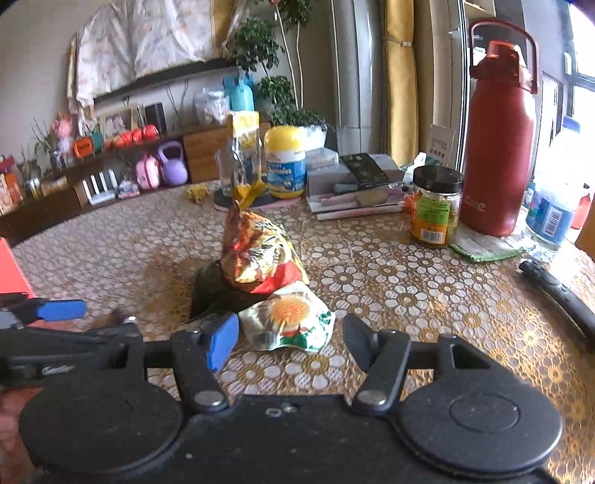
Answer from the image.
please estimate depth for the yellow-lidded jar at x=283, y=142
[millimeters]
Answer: 375 millimeters.
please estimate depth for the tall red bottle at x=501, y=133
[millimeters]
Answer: 240 millimeters.
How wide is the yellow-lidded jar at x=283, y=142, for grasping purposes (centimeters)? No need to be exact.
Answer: 6 centimeters.
